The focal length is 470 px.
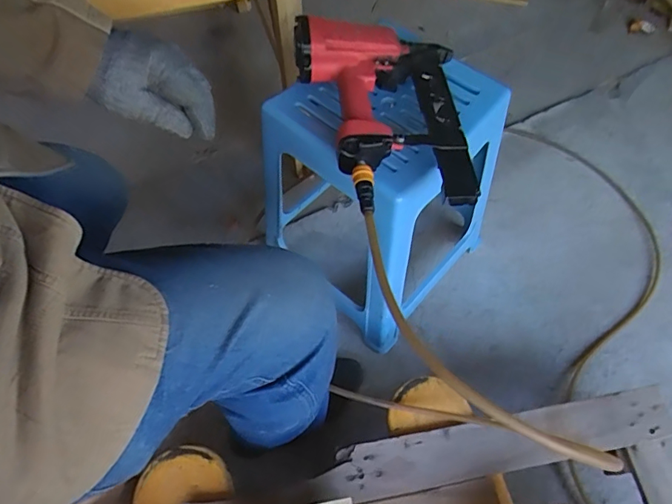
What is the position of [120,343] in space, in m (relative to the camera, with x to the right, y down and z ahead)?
(-0.175, 0.075, 0.400)

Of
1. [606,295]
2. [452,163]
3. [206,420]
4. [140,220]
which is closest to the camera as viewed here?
[452,163]

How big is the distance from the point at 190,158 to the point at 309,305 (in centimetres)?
87.3

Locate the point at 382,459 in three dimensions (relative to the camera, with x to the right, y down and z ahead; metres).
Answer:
(0.073, 0.319, 0.720)

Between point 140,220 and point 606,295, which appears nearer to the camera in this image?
point 606,295

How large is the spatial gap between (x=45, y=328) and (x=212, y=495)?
0.465m

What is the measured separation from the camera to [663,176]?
1.288 metres

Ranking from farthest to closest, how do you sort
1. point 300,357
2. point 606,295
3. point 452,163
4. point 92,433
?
point 606,295 → point 452,163 → point 300,357 → point 92,433

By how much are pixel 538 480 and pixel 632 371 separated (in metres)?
0.320

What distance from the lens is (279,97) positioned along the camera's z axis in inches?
28.33

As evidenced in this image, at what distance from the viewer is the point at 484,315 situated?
3.431 feet

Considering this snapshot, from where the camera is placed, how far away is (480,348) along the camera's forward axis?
102.0cm

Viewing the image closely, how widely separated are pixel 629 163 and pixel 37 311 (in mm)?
1463

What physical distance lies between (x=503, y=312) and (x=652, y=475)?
420mm

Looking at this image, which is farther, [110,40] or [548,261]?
[548,261]

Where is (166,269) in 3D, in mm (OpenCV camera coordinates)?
(-160, 17, 461)

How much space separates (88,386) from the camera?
1.255 ft

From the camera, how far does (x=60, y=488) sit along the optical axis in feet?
1.205

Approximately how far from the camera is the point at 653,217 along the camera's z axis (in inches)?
46.36

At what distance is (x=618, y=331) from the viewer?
1013 mm

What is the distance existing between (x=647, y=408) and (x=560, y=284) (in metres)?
0.393

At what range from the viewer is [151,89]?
1.504 ft
